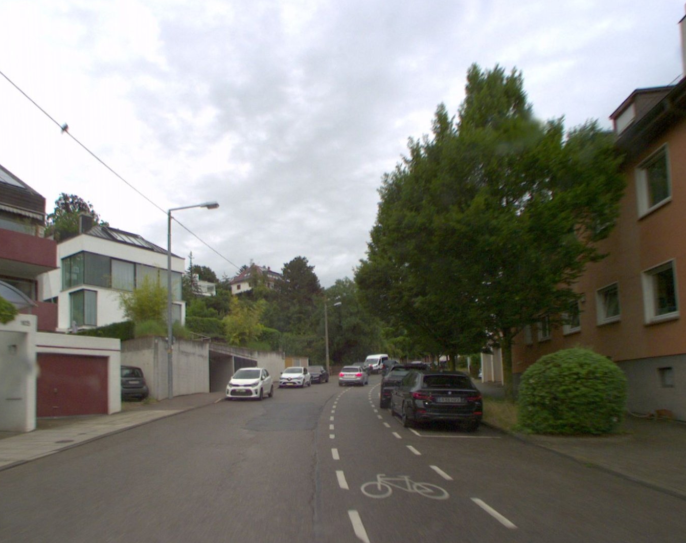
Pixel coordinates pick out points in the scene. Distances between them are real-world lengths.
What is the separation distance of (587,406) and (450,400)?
2.77m

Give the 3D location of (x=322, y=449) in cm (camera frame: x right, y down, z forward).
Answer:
(-42, 327, 894)

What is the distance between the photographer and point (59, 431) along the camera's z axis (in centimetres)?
1070

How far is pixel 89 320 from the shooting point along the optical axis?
35.3 meters

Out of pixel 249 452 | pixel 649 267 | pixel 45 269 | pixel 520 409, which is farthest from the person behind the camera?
pixel 45 269

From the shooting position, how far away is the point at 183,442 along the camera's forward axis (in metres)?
9.41

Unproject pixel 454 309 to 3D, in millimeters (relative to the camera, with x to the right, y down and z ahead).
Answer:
(4253, 1609, 20597)

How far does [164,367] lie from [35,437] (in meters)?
11.2

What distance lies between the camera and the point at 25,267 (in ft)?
63.2

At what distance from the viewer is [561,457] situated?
876 centimetres

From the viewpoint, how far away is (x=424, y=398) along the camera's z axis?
474 inches

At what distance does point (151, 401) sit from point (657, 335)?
57.4 ft

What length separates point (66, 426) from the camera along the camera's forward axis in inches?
466

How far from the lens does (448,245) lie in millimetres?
13534

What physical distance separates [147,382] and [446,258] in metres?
13.7

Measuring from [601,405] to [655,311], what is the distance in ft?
16.7

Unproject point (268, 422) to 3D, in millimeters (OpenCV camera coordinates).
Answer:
(-2108, 4102, 13088)

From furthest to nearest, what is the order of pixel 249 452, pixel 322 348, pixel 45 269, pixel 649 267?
pixel 322 348 > pixel 45 269 > pixel 649 267 > pixel 249 452

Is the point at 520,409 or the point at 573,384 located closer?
the point at 573,384

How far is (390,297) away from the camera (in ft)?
67.9

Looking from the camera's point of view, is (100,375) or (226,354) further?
(226,354)

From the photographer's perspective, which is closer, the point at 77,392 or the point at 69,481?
the point at 69,481

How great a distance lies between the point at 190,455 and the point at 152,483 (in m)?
2.17
